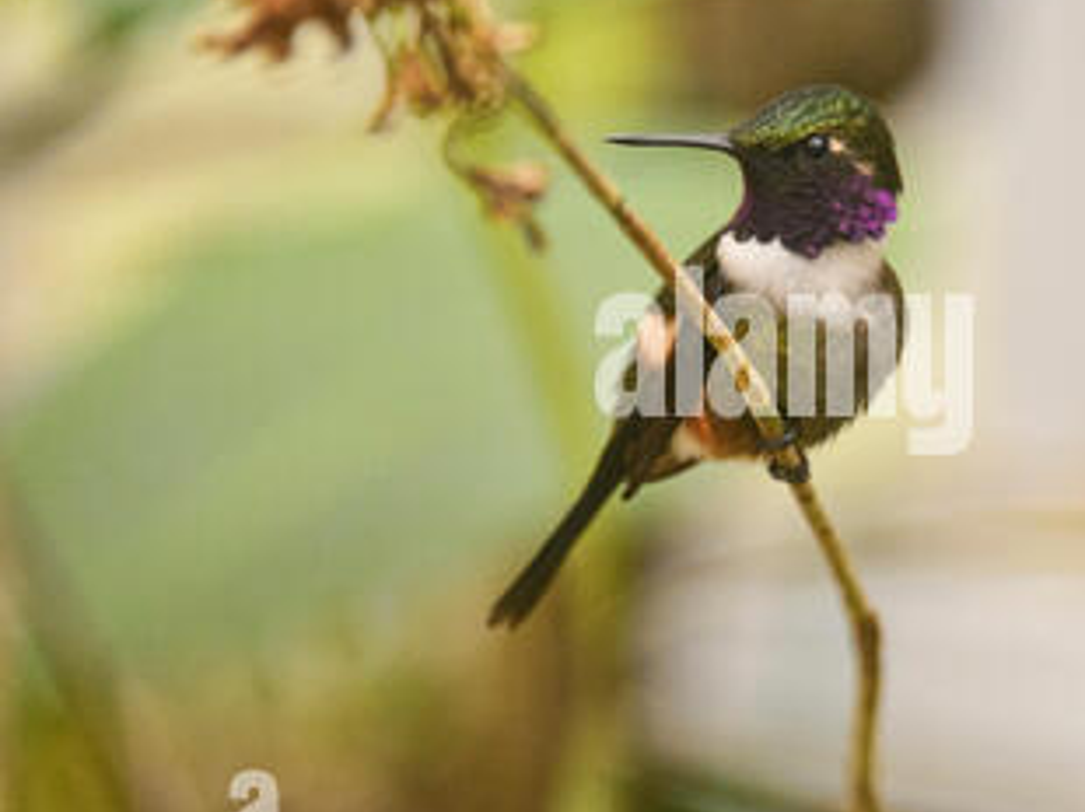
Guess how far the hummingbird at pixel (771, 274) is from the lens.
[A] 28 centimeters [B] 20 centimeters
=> A
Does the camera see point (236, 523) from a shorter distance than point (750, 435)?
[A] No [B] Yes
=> A
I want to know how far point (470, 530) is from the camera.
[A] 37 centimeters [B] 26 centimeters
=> A
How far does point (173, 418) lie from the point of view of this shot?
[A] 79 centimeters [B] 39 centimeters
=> B
